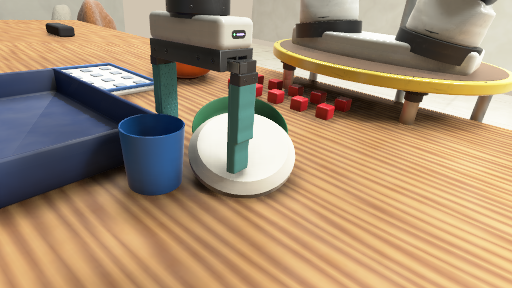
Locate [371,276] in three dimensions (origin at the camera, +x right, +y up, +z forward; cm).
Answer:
(9.8, -11.2, 26.6)

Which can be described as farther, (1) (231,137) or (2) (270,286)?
(1) (231,137)

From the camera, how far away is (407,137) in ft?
1.859

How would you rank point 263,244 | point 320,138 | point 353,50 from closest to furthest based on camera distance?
point 263,244
point 320,138
point 353,50

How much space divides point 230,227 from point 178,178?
0.089 metres

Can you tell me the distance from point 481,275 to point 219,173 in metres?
0.264

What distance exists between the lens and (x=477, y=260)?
11.62 inches

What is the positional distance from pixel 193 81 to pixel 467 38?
0.592 meters

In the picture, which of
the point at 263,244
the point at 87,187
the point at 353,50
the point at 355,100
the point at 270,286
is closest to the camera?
the point at 270,286

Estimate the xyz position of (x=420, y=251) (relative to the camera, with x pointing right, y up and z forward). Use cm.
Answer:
(15.6, -10.2, 29.9)

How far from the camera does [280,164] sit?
368mm

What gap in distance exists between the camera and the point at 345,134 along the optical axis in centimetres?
55.4

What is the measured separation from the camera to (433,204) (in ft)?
1.231

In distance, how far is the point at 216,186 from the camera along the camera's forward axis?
0.349m

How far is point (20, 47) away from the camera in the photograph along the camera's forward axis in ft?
3.204

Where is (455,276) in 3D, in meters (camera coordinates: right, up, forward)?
(0.174, -0.116, 0.275)

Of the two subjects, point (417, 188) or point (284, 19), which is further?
point (284, 19)

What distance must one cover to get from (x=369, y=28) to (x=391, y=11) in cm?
49.8

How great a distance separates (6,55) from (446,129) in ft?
3.649

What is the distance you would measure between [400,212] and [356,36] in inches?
18.61

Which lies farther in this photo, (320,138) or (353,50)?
(353,50)

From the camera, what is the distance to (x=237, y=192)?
13.65 inches

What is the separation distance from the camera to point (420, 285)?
26.2 centimetres
